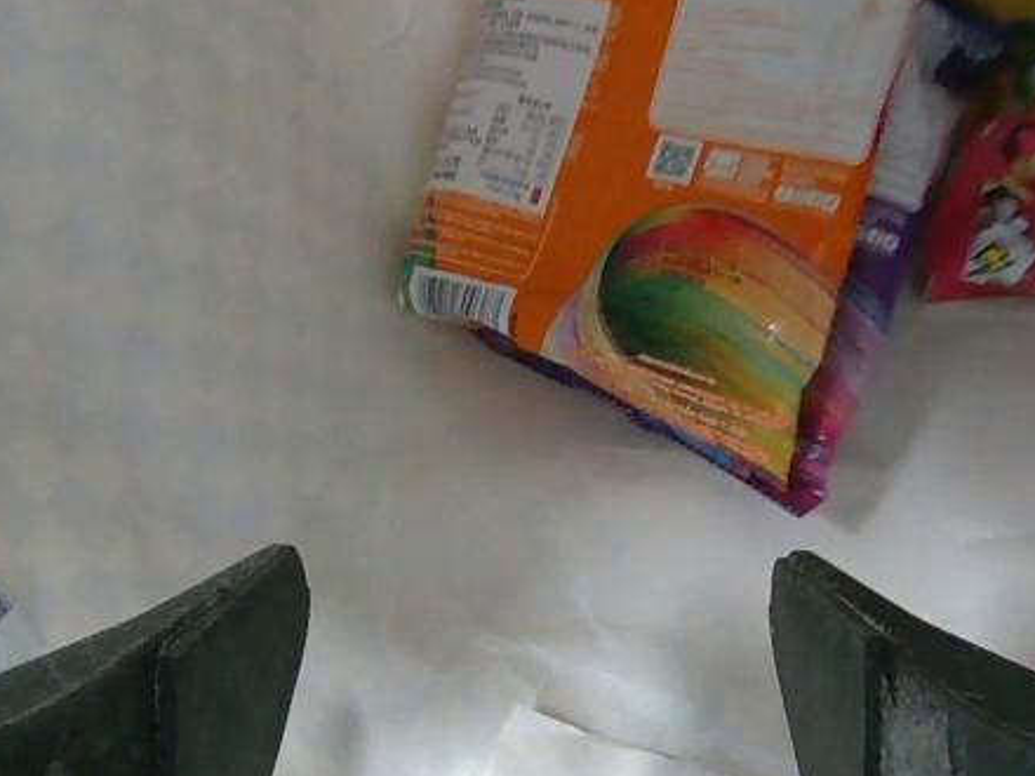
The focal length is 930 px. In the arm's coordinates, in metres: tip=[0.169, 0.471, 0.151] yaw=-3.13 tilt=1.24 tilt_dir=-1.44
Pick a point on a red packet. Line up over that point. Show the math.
Red packet: at (1029, 222)
Where the gripper would land: (678, 640)
Offset right in the image ≈ 0.098 m
Offset up in the image ≈ 0.108 m
Image right, in the arm's axes = (cos(yaw), sin(yaw)) = (cos(-3.13), sin(-3.13)) = (-1.000, -0.012)
Image up, in the arm's axes = (-sin(yaw), cos(yaw)) = (0.012, -1.000)
Move = offset right × image right + offset up × image up = 0.098 × (-1.000, -0.012) + 0.108 × (0.012, -1.000) = (-0.097, -0.109) m
Goal = tip + move = (0.169, 0.471) + (-0.097, -0.109) = (0.072, 0.362) m
Distance to move = √((-0.097)² + (-0.109)²) = 0.146 m
Lined up already (within 0.02 m)? 0.146 ≥ 0.02, so no
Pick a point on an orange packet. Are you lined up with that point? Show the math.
Orange packet: at (657, 156)
Where the gripper would land: (678, 640)
Offset right in the image ≈ 0.007 m (measured in the arm's xy plane; from this camera angle, the point appears left of the landing spot)
Offset up in the image ≈ 0.115 m
Image right, in the arm's axes = (cos(yaw), sin(yaw)) = (cos(-3.13), sin(-3.13)) = (-1.000, -0.012)
Image up, in the arm's axes = (-sin(yaw), cos(yaw)) = (0.012, -1.000)
Move = offset right × image right + offset up × image up = 0.007 × (-1.000, -0.012) + 0.115 × (0.012, -1.000) = (-0.006, -0.115) m
Goal = tip + move = (0.169, 0.471) + (-0.006, -0.115) = (0.163, 0.356) m
Distance to move = √((-0.006)² + (-0.115)²) = 0.115 m
Lined up (within 0.02 m)? 0.115 ≥ 0.02, so no
